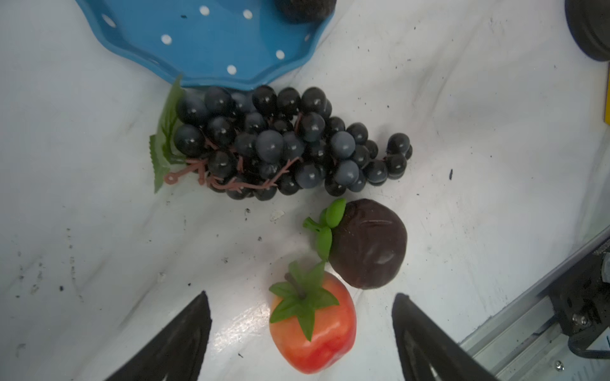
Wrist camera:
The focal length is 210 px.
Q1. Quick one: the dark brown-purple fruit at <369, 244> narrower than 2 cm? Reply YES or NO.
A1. NO

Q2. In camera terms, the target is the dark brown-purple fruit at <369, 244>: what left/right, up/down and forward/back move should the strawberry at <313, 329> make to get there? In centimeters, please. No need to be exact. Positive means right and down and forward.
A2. [4, -5, 1]

